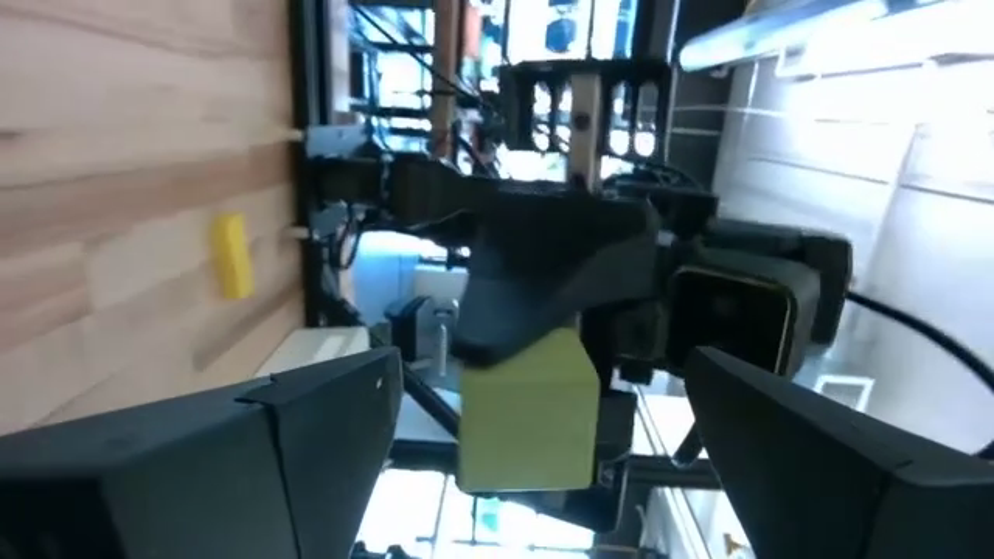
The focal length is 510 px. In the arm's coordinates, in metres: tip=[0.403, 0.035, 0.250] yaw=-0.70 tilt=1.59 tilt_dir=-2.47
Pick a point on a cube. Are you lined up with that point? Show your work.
Cube: at (528, 412)
Spot straight below the gripper: (548, 372)
Gap right in the picture ≈ -0.009 m
Gap up in the picture ≈ 0.003 m
Picture right, in the arm's axes = (cos(yaw), sin(yaw)) = (cos(-0.70), sin(-0.70)) = (0.765, -0.644)
Picture up, in the arm's axes = (-sin(yaw), cos(yaw)) = (0.644, 0.765)
Move = gap right × picture right + gap up × picture up = -0.009 × (0.765, -0.644) + 0.003 × (0.644, 0.765) = (-0.005, 0.008) m
New position = tip + move = (0.403, 0.035) + (-0.005, 0.008) = (0.398, 0.043) m
Length of the move = √((-0.005)² + 0.008²) = 0.009 m
Lined up (within 0.02 m)? 0.009 < 0.02, so yes
